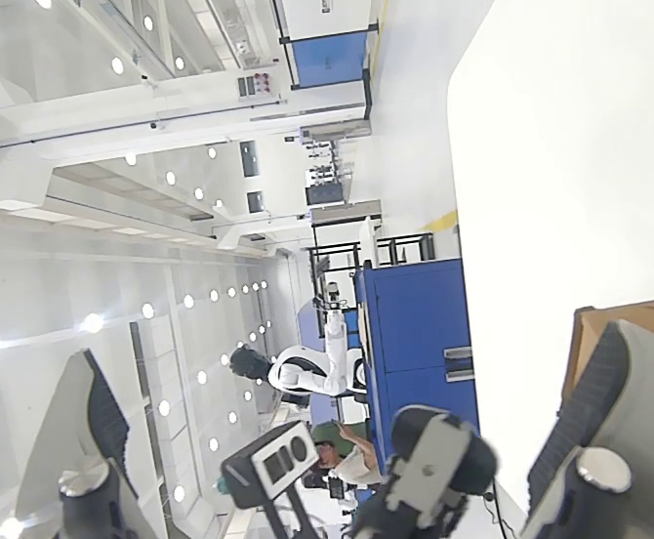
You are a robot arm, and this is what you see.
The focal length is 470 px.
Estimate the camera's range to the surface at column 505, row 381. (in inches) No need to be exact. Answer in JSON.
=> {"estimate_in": 23}
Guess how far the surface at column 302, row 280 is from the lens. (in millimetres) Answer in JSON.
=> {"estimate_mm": 6244}
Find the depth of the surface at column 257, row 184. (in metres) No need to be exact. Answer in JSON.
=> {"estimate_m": 6.00}
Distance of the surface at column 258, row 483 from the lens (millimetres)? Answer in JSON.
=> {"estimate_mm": 276}
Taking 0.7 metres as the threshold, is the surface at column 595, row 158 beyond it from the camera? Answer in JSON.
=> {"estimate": false}
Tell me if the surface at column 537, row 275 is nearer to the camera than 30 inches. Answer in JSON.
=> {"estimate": true}
